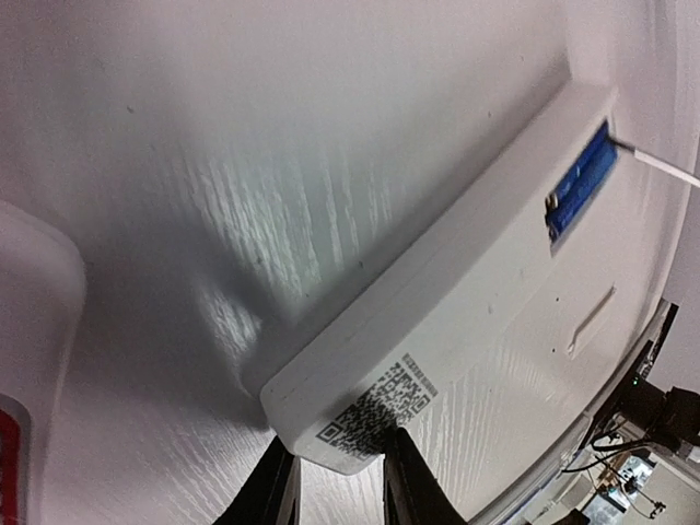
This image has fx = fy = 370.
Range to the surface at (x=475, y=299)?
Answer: 8.4 cm
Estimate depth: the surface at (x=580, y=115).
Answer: 9.1 cm
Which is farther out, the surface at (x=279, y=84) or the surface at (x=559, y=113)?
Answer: the surface at (x=559, y=113)
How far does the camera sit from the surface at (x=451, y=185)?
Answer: 9.5 cm
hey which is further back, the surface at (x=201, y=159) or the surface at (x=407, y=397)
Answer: the surface at (x=407, y=397)
